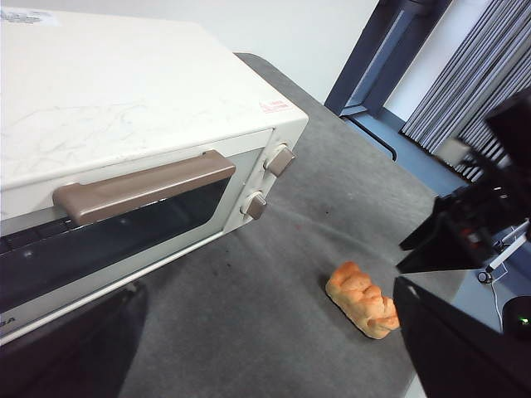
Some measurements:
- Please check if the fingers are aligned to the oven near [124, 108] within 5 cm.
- No
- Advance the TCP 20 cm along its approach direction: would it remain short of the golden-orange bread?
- Yes
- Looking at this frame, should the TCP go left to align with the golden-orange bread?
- No
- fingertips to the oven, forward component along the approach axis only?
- Approximately 18 cm
